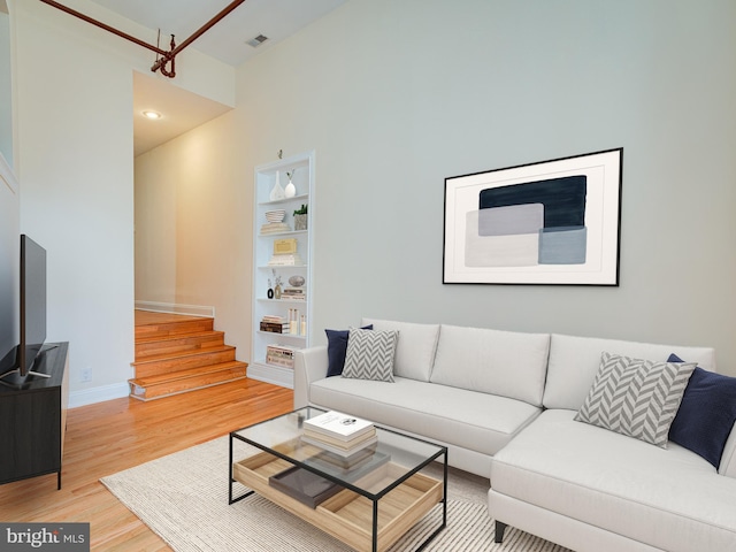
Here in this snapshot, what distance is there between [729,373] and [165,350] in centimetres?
475

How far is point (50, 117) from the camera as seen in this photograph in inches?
135

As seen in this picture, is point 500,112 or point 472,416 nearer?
point 472,416

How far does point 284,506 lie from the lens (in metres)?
1.70

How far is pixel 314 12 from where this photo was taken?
13.0ft

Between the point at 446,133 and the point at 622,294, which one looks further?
the point at 446,133

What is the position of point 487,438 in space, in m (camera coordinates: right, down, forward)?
(0.61, 0.84, 2.05)

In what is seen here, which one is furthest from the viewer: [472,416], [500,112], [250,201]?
[250,201]

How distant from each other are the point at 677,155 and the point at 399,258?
77.5 inches

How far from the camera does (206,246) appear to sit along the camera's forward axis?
17.3 feet

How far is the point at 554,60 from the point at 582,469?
8.23 feet

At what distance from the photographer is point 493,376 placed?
8.36 feet

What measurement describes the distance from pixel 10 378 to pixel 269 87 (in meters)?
3.66

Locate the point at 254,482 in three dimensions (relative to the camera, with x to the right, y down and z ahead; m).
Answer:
(-0.53, 0.96, 1.86)

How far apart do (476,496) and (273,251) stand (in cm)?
336

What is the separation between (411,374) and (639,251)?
1.67m

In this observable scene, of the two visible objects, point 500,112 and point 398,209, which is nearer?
point 500,112

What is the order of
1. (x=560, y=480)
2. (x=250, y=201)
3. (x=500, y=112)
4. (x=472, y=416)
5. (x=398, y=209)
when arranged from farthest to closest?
(x=250, y=201) → (x=398, y=209) → (x=500, y=112) → (x=472, y=416) → (x=560, y=480)

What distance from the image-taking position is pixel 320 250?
4023mm

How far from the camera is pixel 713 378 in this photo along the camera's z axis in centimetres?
176

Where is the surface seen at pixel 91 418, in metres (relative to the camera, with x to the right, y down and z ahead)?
(-2.28, 1.17, 3.28)

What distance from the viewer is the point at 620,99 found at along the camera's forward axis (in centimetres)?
245

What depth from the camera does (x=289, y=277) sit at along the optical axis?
4.55 metres
